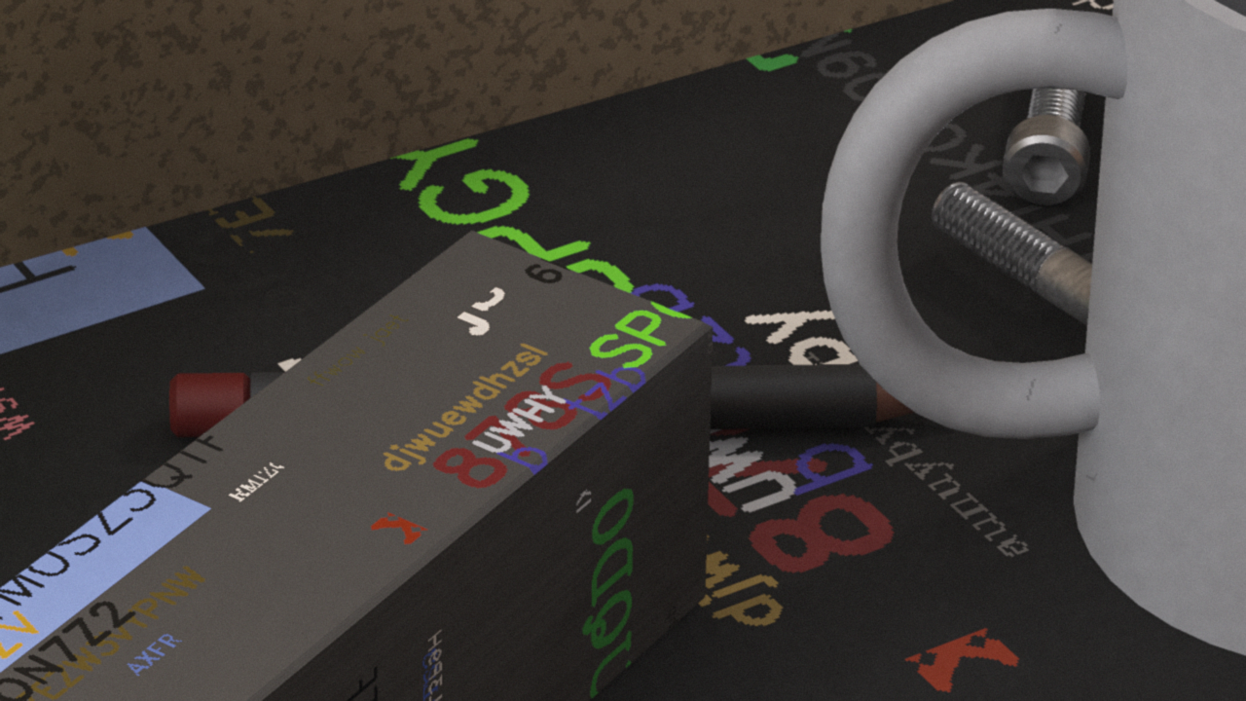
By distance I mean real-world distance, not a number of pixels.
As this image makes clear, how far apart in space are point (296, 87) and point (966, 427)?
0.13 metres

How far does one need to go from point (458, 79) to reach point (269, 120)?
3.1 centimetres

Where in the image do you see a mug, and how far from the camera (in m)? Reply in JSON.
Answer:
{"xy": [1145, 287], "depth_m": 0.627}

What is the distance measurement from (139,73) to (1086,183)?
141 mm

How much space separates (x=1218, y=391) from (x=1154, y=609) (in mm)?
39

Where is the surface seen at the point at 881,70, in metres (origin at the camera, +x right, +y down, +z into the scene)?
(0.040, -0.043, 0.761)

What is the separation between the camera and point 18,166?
706mm

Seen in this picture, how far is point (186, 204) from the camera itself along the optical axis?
724mm

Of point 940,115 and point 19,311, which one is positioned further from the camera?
point 19,311

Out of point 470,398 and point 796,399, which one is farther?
point 796,399

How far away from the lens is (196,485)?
23.44 inches

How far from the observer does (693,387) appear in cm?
62.7

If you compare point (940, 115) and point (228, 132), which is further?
point (228, 132)

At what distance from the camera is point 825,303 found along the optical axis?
2.325 feet

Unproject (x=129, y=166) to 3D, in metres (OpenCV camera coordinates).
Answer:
(-0.071, -0.026, 0.716)

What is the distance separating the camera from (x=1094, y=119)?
75.0 cm

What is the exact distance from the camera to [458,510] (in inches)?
23.30

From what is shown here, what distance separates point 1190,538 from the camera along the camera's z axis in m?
0.64
